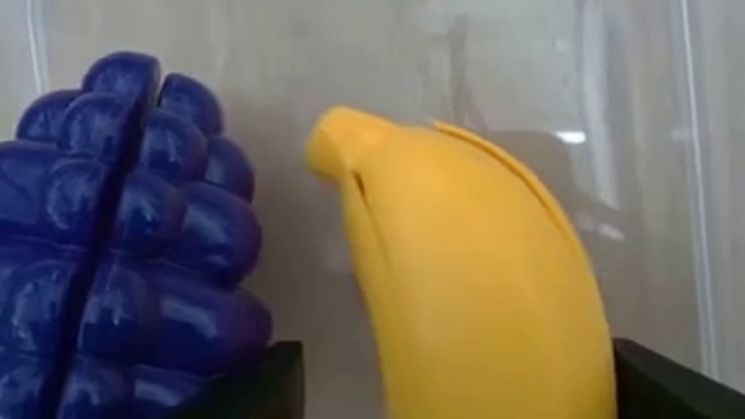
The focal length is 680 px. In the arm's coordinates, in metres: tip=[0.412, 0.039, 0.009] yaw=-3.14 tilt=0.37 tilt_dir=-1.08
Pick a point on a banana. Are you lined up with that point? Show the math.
Banana: at (476, 343)
Going straight down, the gripper lands at: (450, 366)
Error right in the image ≈ 0.005 m
Error up in the image ≈ 0.007 m
Image right, in the arm's axes = (cos(yaw), sin(yaw)) = (cos(-3.14), sin(-3.14)) = (-1.000, -0.002)
Image up, in the arm's axes = (-sin(yaw), cos(yaw)) = (0.002, -1.000)
Move = error right * image right + error up * image up = 0.005 * (-1.000, -0.002) + 0.007 * (0.002, -1.000) = (-0.005, -0.007) m
New position = tip + move = (0.412, 0.039) + (-0.005, -0.007) = (0.407, 0.032) m
Distance to move = sqrt((-0.005)^2 + (-0.007)^2) = 0.009 m
Lined up (within 0.02 m)? 0.009 < 0.02, so yes
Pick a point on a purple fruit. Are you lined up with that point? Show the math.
Purple fruit: at (92, 301)
Going straight down, the gripper lands at: (450, 366)
Error right in the image ≈ -0.041 m
Error up in the image ≈ 0.013 m
Image right, in the arm's axes = (cos(yaw), sin(yaw)) = (cos(-3.14), sin(-3.14)) = (-1.000, -0.002)
Image up, in the arm's axes = (-sin(yaw), cos(yaw)) = (0.002, -1.000)
Move = error right * image right + error up * image up = -0.041 * (-1.000, -0.002) + 0.013 * (0.002, -1.000) = (0.041, -0.013) m
New position = tip + move = (0.412, 0.039) + (0.041, -0.013) = (0.453, 0.026) m
Distance to move = sqrt(0.041^2 + (-0.013)^2) = 0.043 m
Lined up (within 0.02 m)? 0.043 >= 0.02, so no
